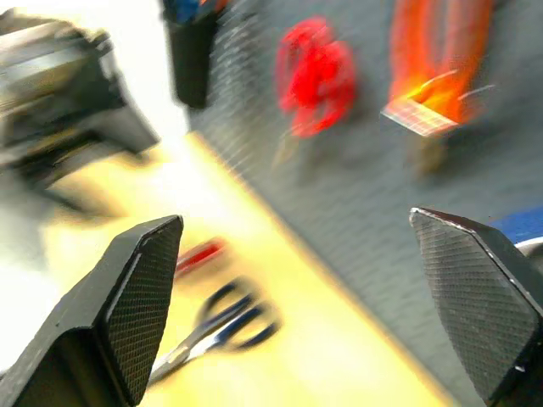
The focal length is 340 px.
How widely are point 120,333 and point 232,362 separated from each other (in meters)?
0.299

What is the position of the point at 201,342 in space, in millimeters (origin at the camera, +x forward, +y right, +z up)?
(346, -68, -145)

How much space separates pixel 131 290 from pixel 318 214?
0.364 m

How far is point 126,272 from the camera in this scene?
0.069m

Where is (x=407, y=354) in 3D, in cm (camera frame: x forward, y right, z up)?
(33.7, 14.3, -15.4)

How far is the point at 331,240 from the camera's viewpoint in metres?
0.409

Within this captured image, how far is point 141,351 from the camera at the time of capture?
2.82 inches

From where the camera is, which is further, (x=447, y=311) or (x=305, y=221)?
(x=305, y=221)

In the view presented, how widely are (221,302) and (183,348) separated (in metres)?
0.062

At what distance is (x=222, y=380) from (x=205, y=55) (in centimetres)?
34.9

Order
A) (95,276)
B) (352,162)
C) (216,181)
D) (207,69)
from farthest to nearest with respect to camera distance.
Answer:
(216,181) → (207,69) → (352,162) → (95,276)

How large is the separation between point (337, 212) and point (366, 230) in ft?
0.146

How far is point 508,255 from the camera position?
6.9 cm

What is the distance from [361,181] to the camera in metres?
0.330

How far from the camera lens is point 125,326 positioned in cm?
6.5

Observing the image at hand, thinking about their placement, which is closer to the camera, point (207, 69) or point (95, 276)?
point (95, 276)

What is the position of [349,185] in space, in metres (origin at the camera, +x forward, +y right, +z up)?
(0.347, 0.086, 0.019)

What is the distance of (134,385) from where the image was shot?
0.226 ft

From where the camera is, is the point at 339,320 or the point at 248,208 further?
the point at 248,208

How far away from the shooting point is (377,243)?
0.350 meters

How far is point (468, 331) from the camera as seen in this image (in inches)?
2.99

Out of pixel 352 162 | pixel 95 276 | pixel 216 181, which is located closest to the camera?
pixel 95 276

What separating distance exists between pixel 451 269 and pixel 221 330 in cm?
31.2
